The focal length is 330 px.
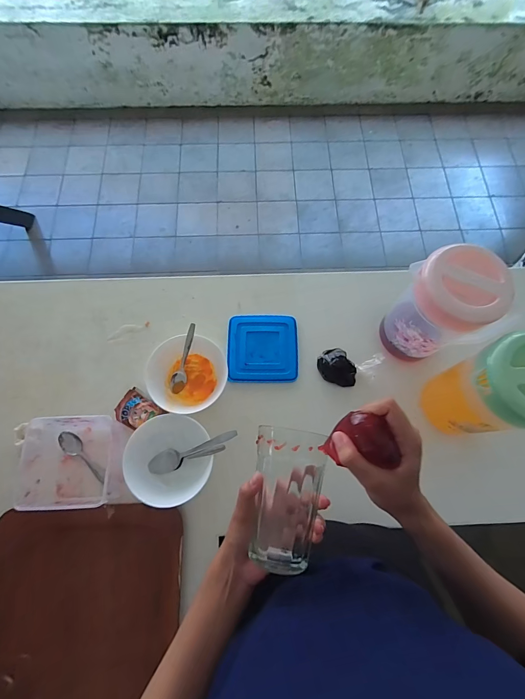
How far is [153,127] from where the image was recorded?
5.997 ft

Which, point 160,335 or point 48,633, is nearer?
point 48,633

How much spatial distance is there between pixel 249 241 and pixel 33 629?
1494mm

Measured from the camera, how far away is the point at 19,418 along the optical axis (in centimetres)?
60.3

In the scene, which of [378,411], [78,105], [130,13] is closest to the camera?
[378,411]

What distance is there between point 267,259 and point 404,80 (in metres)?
1.290

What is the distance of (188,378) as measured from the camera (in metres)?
0.642

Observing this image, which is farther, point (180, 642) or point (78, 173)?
point (78, 173)

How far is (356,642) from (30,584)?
50.9 centimetres

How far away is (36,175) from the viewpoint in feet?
5.670

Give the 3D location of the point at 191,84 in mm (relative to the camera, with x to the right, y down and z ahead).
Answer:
(-376, -1411, 1779)

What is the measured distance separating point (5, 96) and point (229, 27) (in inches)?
49.41

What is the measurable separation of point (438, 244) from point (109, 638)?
72.15 inches

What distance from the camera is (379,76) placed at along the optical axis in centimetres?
178.3

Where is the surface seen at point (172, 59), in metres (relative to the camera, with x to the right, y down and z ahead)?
(-0.451, -1.449, 1.673)

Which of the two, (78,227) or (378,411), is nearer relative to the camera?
(378,411)

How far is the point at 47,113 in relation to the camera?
6.124 ft

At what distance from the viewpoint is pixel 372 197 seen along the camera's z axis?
1.718 m

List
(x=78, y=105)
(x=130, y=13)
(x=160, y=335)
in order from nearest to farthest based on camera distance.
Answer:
(x=160, y=335) → (x=130, y=13) → (x=78, y=105)

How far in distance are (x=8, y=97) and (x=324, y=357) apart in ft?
7.668

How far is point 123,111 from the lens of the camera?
6.157 feet

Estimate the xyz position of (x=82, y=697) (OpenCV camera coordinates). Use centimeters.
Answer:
(-25.1, 48.6, 46.7)

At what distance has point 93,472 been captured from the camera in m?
0.589
